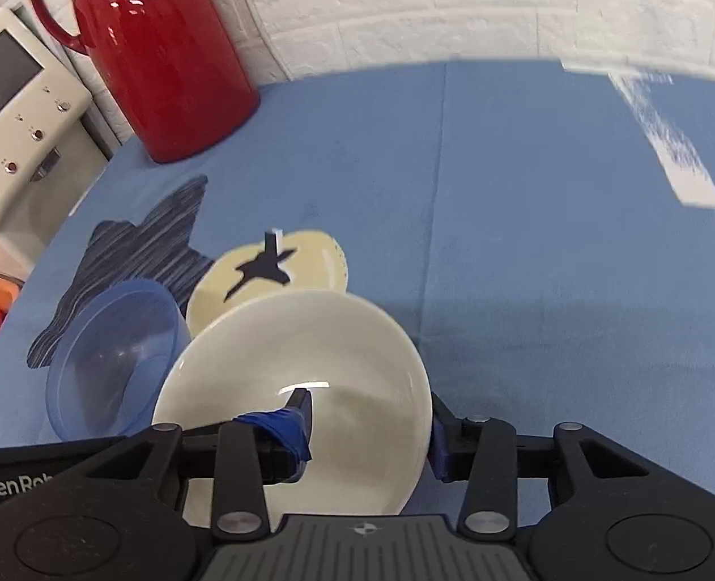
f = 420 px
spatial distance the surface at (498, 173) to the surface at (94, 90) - 0.55 m
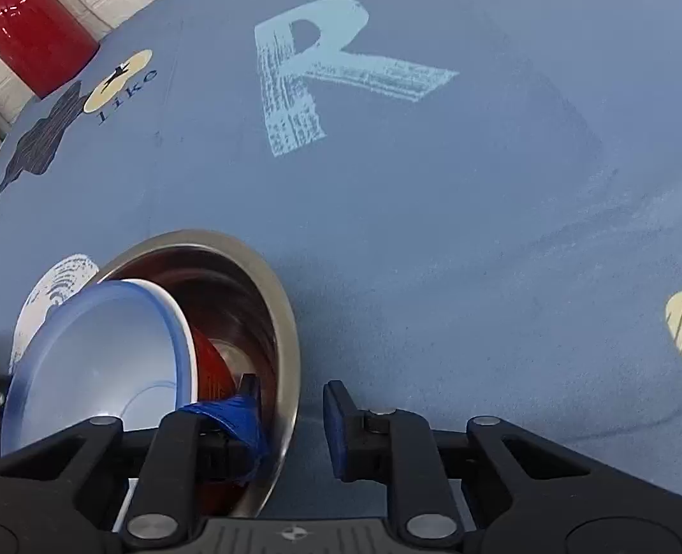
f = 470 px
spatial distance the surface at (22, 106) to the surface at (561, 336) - 0.98 m
